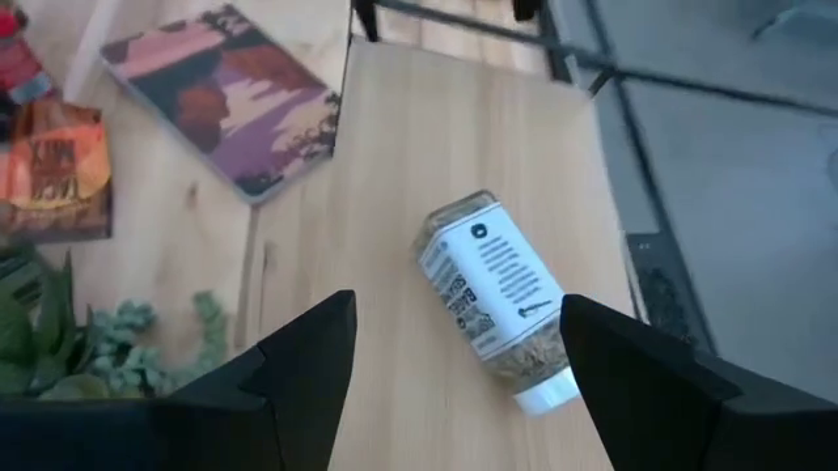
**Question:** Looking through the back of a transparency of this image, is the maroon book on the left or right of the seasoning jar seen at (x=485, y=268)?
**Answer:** right

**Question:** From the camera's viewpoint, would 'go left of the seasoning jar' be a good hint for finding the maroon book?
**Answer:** yes

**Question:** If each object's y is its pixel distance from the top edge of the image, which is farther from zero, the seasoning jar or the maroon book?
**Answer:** the seasoning jar

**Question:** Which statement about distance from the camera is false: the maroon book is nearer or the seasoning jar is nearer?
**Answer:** the maroon book is nearer

